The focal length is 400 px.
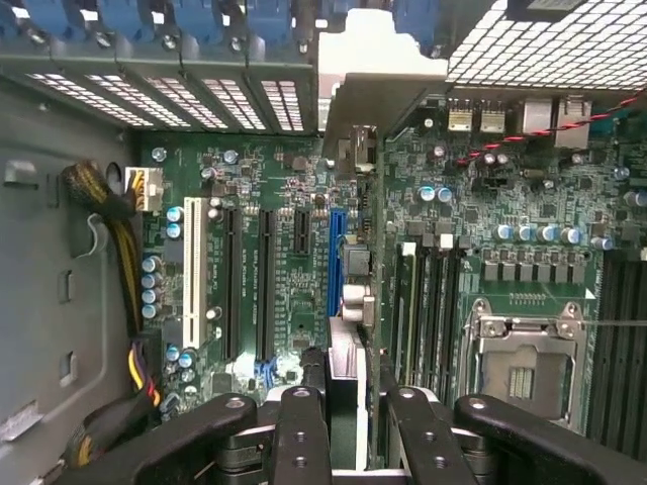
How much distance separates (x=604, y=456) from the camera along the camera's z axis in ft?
0.261

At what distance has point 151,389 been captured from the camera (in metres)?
0.195

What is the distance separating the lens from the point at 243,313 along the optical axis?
0.775ft

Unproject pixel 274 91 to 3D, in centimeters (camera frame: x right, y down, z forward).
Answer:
(-1.8, -5.9, 15.0)

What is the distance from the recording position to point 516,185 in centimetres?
23.2

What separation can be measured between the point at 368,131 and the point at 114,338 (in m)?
0.184

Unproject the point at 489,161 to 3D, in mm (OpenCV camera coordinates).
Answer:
(92, -48, 218)

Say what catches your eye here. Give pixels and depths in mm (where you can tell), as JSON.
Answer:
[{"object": "motherboard", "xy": [294, 203], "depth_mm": 233}, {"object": "gpu", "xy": [348, 294]}, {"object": "empty processor socket", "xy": [522, 368], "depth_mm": 238}]

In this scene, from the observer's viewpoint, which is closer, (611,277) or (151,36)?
(151,36)

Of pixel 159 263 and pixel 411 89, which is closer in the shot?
pixel 411 89

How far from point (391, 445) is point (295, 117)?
0.145 metres

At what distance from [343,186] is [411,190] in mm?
40

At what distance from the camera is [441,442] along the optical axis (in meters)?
0.084

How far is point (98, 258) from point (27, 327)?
0.054 meters

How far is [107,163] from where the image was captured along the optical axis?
0.206 metres

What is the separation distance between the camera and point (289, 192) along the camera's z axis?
23.2 cm

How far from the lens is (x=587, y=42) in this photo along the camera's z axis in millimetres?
142

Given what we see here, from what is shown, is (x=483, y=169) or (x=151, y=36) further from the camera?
(x=483, y=169)
